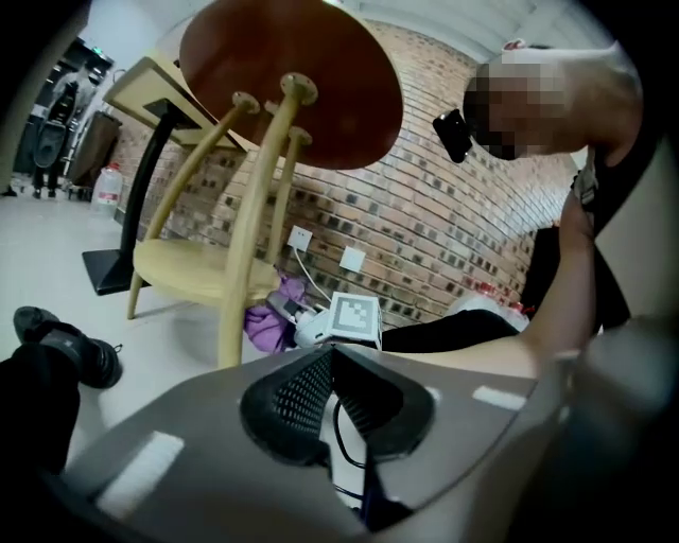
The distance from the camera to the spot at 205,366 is 0.33 m.
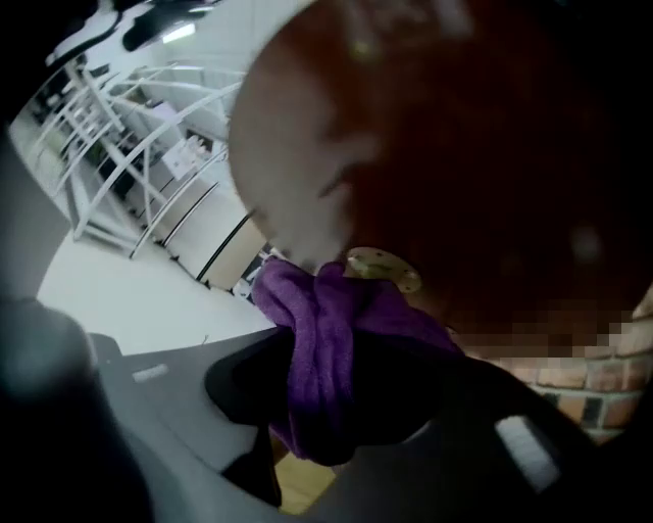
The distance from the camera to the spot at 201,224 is 2.05 m.
